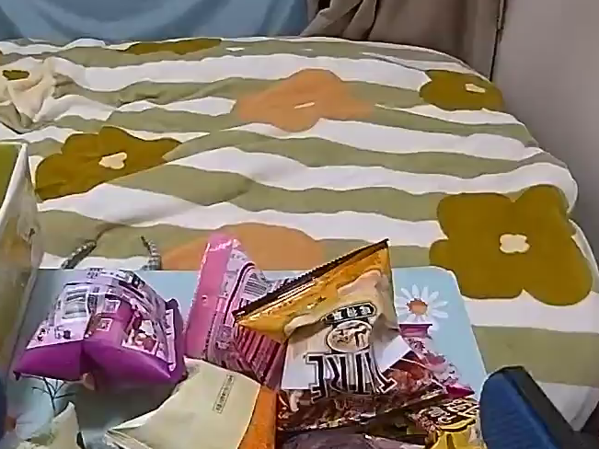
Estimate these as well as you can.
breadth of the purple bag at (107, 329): 99 millimetres
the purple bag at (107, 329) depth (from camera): 358 millimetres
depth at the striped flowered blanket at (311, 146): 1020 millimetres
